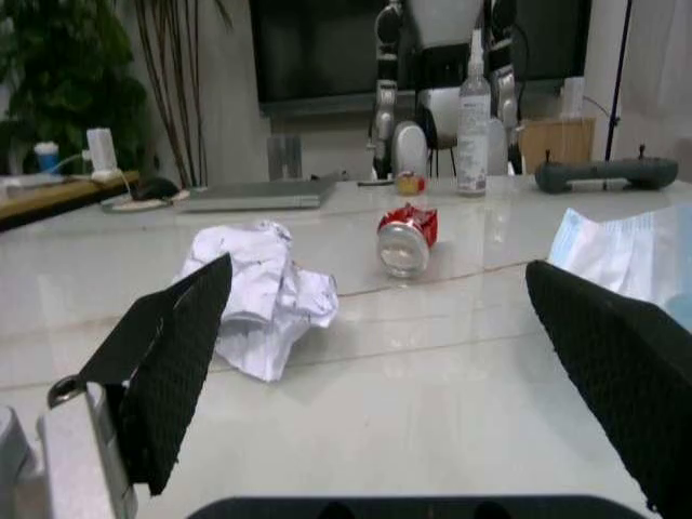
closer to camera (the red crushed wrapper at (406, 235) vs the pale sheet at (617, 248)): The pale sheet
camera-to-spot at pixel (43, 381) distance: 27 cm
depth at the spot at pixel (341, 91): 223 cm
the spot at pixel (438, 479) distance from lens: 18 cm
